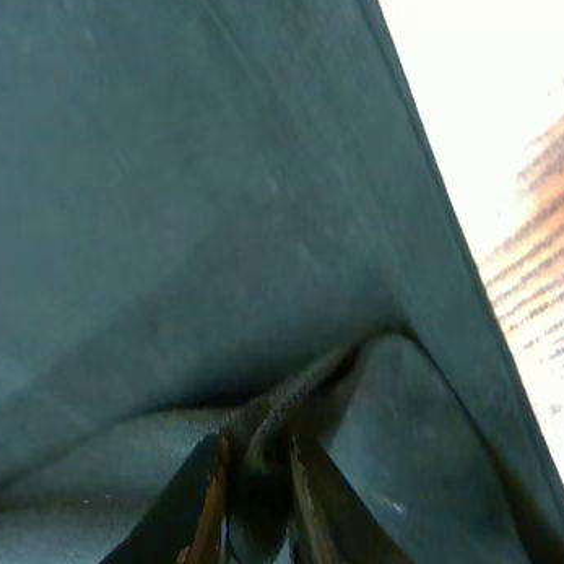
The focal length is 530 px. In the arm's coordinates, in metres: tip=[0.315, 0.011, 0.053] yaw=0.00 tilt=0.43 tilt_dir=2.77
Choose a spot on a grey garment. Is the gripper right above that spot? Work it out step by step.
Grey garment: at (96, 205)
Going straight down, the gripper lands at: (348, 332)
Error right in the image ≈ -0.088 m
Error up in the image ≈ 0.032 m
Image right, in the arm's axes = (cos(yaw), sin(yaw)) = (cos(0.00), sin(0.00)) = (1.000, 0.000)
Image up, in the arm's axes = (-sin(yaw), cos(yaw)) = (0.000, 1.000)
Move = error right × image right + error up × image up = -0.088 × (1.000, 0.000) + 0.032 × (0.000, 1.000) = (-0.088, 0.032) m
Target = tip + move = (0.315, 0.011) + (-0.088, 0.032) = (0.227, 0.043) m
Distance to move = √((-0.088)² + 0.032²) = 0.094 m
Lined up (within 0.02 m)? 0.094 ≥ 0.02, so no
